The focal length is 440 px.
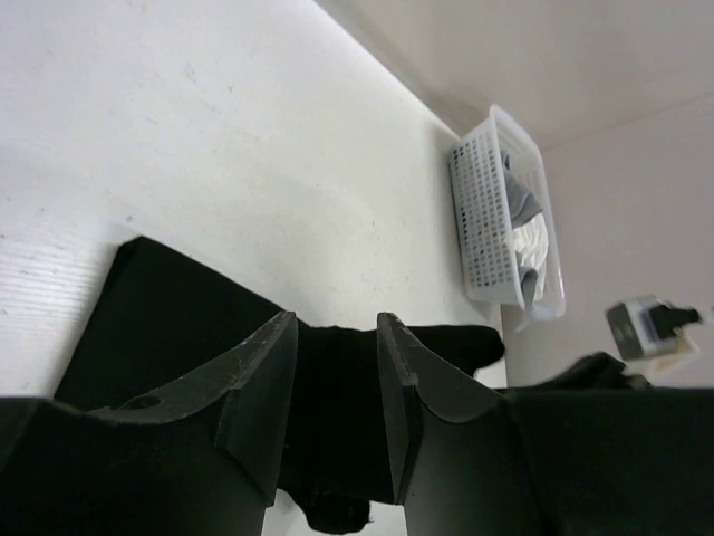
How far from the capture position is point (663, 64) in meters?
0.678

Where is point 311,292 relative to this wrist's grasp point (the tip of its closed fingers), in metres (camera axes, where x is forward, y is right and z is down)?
(0.308, -0.034, 0.002)

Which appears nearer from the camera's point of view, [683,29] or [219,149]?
[219,149]

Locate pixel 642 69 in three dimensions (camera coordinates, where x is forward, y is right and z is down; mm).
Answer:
(694, 473, -329)

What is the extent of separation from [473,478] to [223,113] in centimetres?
42.0

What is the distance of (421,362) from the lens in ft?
0.316

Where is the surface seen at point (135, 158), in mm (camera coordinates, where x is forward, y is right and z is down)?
(334, -165, -90)

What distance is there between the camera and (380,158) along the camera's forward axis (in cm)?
60.7

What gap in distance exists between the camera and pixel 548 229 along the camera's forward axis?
85.3 centimetres

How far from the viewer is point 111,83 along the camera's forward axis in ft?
1.081

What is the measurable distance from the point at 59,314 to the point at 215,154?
18.9 centimetres

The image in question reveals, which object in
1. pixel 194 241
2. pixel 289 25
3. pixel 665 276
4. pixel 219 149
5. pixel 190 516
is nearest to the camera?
pixel 190 516

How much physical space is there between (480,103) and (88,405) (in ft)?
2.514

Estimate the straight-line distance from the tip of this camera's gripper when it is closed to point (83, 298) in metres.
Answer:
0.223

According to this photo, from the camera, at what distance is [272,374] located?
114 mm

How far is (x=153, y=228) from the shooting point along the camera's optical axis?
33.5cm

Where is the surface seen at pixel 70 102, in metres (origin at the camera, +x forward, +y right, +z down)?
(0.305, -0.197, -0.122)

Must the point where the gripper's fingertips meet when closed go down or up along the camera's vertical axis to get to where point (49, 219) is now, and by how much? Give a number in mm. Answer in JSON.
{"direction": "up", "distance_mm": 52}

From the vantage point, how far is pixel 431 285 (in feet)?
2.139

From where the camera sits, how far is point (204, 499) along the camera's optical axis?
6.7cm

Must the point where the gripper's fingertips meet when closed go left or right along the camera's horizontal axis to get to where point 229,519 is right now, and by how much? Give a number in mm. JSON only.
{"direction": "left", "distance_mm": 17}

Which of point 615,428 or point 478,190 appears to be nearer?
point 615,428

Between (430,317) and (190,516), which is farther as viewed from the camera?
(430,317)

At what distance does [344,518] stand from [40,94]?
0.379 metres

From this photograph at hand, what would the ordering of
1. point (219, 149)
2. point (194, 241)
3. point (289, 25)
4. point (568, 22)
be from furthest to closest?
1. point (568, 22)
2. point (289, 25)
3. point (219, 149)
4. point (194, 241)

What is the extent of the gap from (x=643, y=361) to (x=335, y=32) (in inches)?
20.58

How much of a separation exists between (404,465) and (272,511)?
1.114 feet
